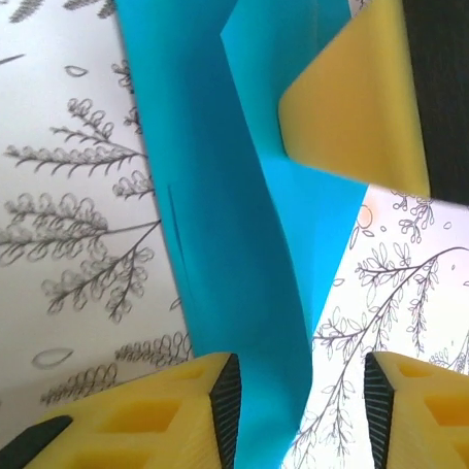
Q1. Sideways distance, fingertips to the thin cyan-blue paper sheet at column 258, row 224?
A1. From here, 0.5 in to the left.

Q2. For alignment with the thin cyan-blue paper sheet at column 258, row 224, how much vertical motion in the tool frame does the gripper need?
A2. It's 0.9 in up.

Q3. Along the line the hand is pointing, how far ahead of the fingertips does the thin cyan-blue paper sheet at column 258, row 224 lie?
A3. Roughly 1.2 in.

